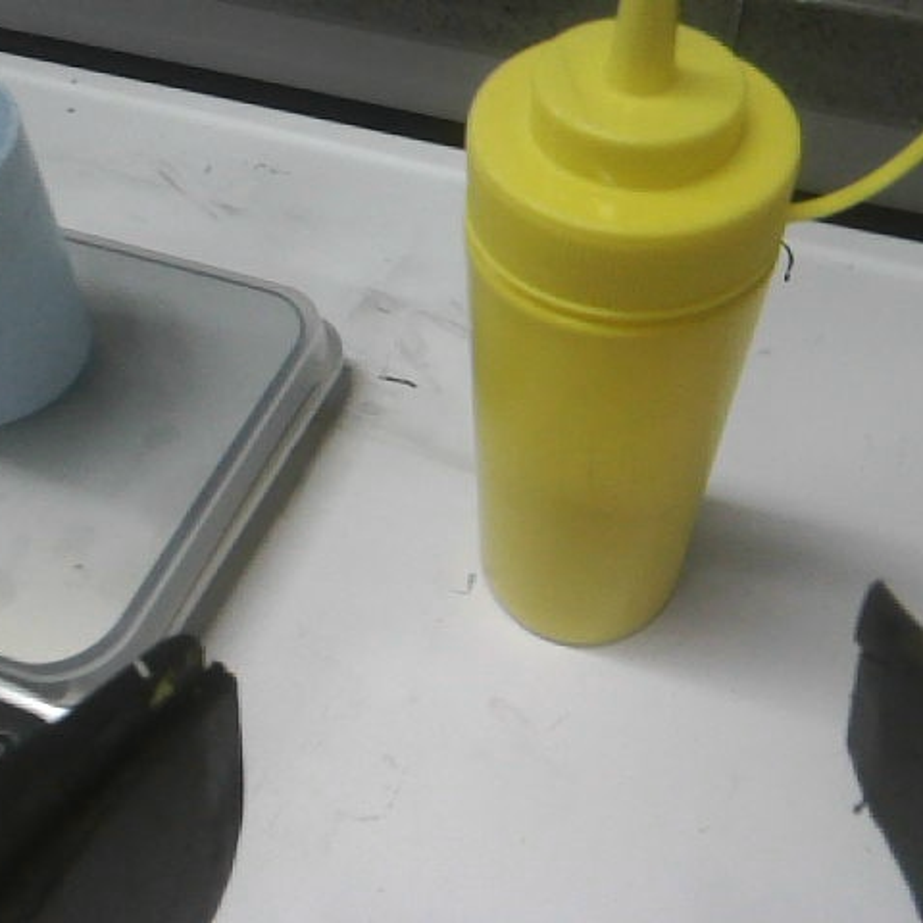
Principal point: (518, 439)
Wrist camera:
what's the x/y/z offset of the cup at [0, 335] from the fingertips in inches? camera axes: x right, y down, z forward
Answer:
-5.6, -2.4, 5.5
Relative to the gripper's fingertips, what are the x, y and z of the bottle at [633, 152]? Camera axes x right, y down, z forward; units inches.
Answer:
0.6, -3.1, 1.5
